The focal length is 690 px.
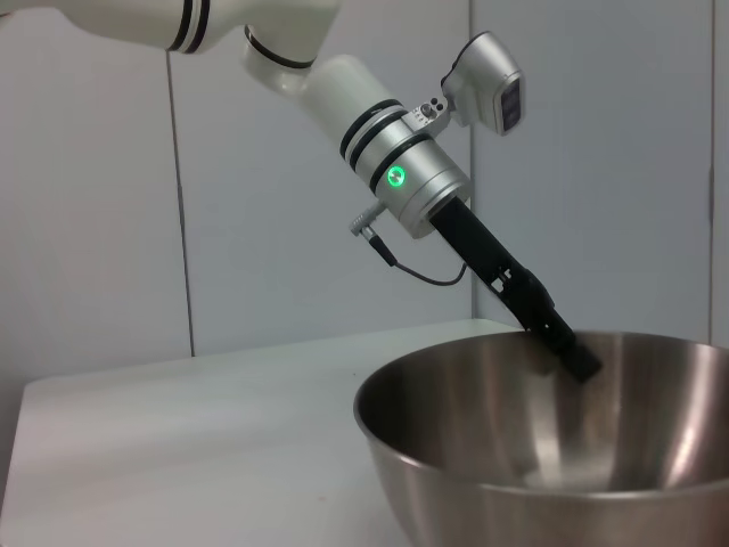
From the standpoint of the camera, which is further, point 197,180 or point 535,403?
point 197,180

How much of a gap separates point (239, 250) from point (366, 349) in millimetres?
199

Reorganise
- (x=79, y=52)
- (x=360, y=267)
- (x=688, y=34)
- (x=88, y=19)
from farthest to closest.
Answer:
(x=360, y=267) > (x=79, y=52) > (x=688, y=34) > (x=88, y=19)

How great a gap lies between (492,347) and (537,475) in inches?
3.31

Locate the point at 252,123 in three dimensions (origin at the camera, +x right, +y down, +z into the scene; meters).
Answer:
(-0.144, -0.182, 0.832)

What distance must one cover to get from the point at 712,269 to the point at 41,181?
2.263 ft

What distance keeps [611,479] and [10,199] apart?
25.82 inches

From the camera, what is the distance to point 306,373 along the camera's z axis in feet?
2.493

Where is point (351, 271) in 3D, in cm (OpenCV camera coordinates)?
(-2.8, -0.4, 91.3)

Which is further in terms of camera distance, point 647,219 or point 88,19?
point 647,219

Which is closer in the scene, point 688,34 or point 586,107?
point 688,34

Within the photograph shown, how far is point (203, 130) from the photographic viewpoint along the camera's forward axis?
31.94 inches

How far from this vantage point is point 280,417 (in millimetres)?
615

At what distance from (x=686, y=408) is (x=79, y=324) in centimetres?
64.5

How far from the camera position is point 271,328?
2.894 feet

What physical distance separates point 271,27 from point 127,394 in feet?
1.353

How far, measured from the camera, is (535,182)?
0.847 metres

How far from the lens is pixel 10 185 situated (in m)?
0.744

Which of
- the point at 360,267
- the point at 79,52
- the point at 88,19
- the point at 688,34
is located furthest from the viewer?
the point at 360,267

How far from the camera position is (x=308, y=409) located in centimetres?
63.4

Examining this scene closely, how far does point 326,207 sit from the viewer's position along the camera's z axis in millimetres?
885

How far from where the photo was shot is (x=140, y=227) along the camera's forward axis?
2.629 feet

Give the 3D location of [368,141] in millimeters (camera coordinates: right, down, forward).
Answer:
(-3, -92, 478)
